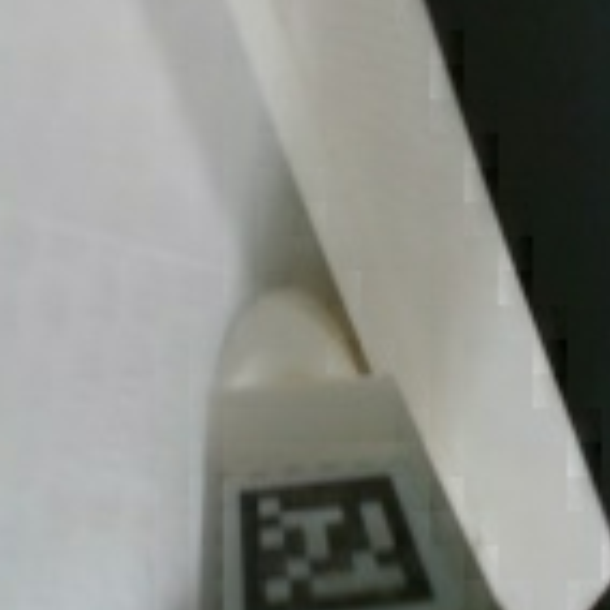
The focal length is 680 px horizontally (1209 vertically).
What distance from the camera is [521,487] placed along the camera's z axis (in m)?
0.128

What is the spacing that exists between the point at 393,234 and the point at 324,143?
15mm

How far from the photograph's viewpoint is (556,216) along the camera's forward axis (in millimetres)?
149

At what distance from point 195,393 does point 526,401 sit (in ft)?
0.225

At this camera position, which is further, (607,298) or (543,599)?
(607,298)

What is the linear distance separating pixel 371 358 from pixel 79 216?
0.064 meters

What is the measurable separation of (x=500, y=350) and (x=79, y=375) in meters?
0.087

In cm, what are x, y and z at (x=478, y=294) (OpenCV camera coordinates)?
(3.1, -0.1, 12.3)

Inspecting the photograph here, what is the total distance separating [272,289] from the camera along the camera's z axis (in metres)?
0.146

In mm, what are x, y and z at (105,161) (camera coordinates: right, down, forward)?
(-41, -17, 141)

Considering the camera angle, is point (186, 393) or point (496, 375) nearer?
point (496, 375)

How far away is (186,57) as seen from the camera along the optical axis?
0.457 feet

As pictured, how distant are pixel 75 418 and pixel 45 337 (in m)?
0.012

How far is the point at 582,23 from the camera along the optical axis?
14.5cm

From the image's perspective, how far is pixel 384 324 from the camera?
12.2 cm

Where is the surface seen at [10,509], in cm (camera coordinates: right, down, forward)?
(-6.5, 2.5, 14.8)

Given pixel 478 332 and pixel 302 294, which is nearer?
pixel 478 332

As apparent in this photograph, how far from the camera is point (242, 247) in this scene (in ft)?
0.474

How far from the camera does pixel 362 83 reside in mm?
117

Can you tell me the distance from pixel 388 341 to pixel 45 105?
0.245 ft

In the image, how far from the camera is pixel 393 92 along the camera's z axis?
117mm
